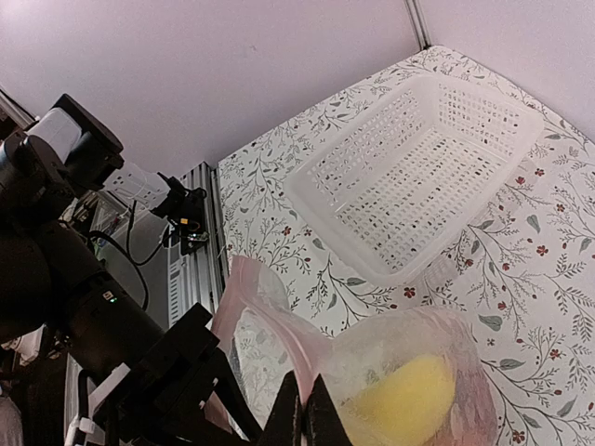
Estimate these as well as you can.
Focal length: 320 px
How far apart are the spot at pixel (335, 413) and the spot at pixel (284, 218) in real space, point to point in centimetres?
Close to 53.5 cm.
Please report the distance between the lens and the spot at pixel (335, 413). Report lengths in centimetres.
Somewhere near 6.8 cm.
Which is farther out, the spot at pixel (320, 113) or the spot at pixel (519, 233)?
Looks like the spot at pixel (320, 113).
